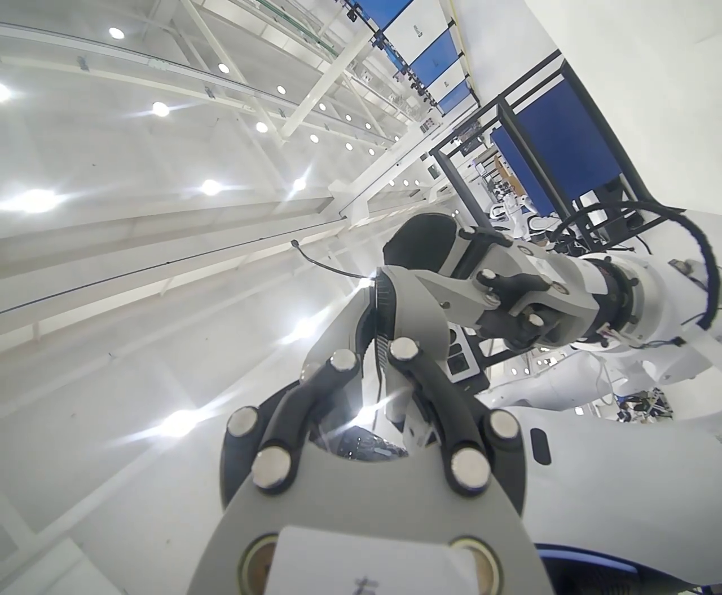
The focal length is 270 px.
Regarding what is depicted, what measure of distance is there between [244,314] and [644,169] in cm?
457.9

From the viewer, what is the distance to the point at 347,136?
6220 millimetres

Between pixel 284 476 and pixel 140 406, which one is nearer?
pixel 284 476

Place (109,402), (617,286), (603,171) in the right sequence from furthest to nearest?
(109,402) > (603,171) > (617,286)

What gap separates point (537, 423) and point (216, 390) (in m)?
4.372

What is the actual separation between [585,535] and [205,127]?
551.0 cm

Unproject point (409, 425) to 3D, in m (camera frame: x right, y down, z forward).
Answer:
(0.012, 0.046, 0.089)

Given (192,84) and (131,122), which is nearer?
(131,122)

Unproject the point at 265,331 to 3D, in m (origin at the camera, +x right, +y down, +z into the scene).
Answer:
(-1.759, 0.735, 4.371)

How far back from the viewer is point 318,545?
48 mm

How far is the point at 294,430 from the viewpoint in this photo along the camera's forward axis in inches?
2.67

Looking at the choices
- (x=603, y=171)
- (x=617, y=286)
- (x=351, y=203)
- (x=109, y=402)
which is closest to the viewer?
(x=617, y=286)

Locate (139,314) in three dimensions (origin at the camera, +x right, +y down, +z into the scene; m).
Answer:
(-3.171, 0.366, 3.419)

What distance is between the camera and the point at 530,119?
1.484 m

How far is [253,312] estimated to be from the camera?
14.222 feet

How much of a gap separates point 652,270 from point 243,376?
15.138 ft

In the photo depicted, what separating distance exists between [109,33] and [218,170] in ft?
6.640

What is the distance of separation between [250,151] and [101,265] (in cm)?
284.8

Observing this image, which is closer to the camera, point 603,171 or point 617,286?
point 617,286

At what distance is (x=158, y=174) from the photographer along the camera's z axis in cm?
349.9

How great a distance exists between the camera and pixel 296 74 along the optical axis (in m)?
5.097

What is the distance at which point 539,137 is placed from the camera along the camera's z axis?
1484 millimetres

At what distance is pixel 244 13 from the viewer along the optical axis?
3965 millimetres
